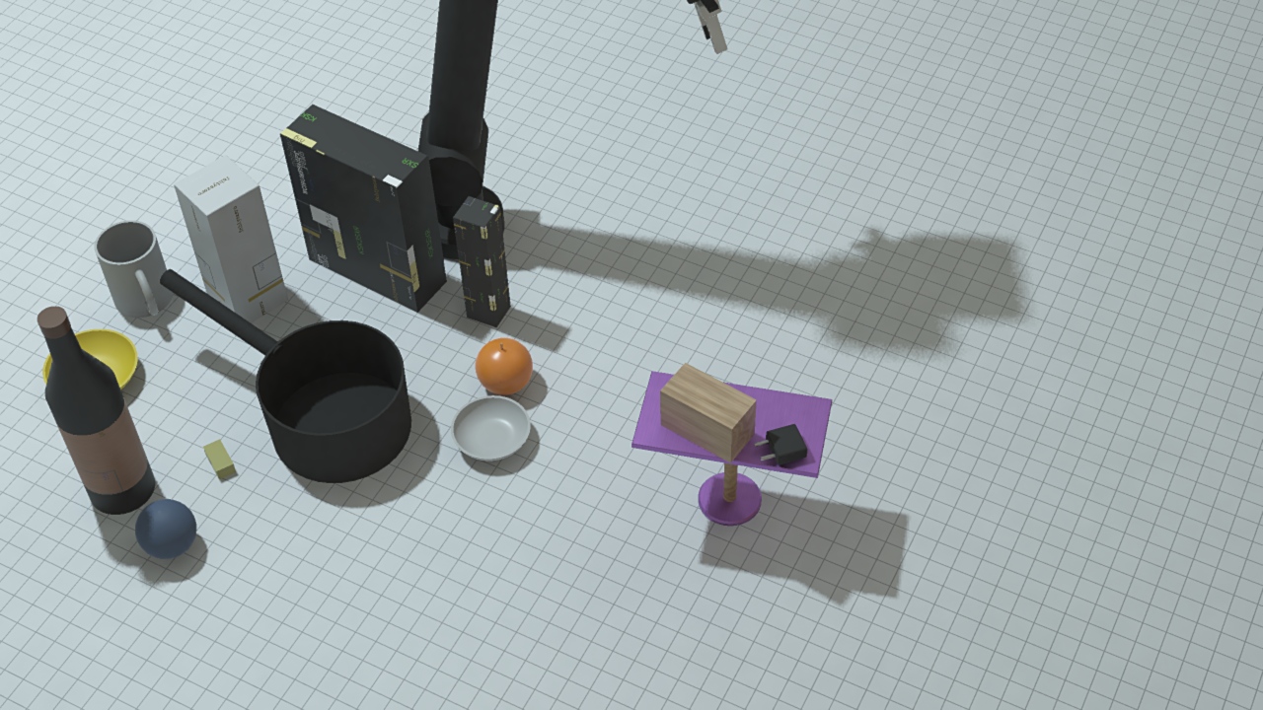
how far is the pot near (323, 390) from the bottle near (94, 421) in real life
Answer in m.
0.31
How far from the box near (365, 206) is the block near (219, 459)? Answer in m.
0.34
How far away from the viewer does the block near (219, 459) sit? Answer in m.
2.05
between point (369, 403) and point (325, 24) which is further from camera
point (325, 24)
